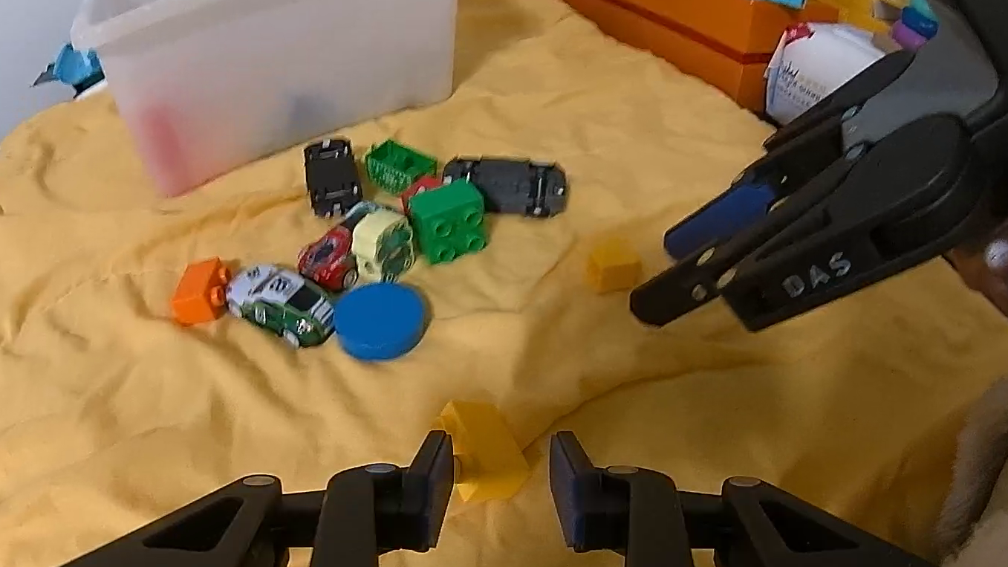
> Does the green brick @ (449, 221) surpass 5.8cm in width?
No.
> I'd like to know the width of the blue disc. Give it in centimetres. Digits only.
4.0
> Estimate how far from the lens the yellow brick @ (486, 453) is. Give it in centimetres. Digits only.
16.8
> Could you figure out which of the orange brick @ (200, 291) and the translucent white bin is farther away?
translucent white bin
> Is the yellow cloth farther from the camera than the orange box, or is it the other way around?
orange box
